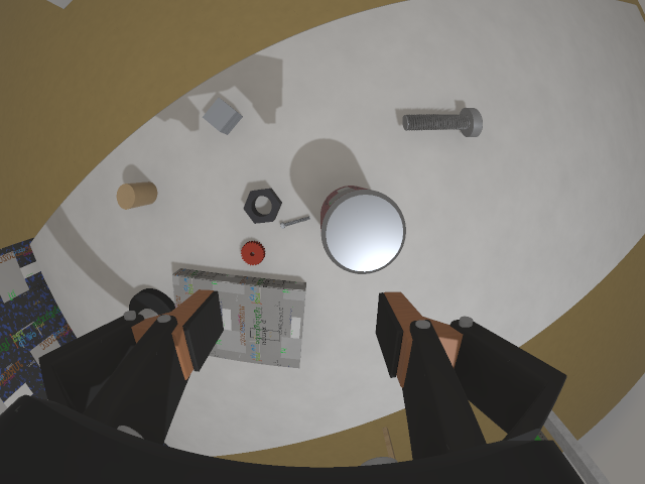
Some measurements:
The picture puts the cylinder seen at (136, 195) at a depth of 275 mm.
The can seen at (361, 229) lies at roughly 227 mm from the camera.
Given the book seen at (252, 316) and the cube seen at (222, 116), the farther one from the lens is the book.
